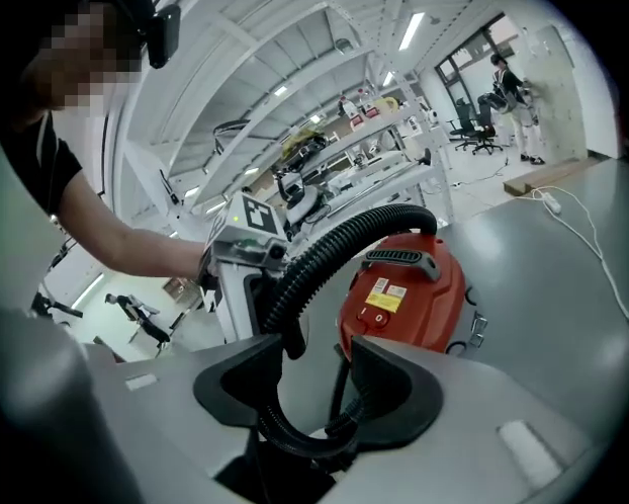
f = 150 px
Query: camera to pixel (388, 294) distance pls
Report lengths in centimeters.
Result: ~23.5 cm
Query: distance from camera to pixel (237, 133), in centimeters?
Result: ~93.6 cm
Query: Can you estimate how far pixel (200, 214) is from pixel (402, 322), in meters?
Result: ~1.936 m
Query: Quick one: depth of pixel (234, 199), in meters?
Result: ~0.161 m
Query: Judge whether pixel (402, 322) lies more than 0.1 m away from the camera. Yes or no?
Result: yes
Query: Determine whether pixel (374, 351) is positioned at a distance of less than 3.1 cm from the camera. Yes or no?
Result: no
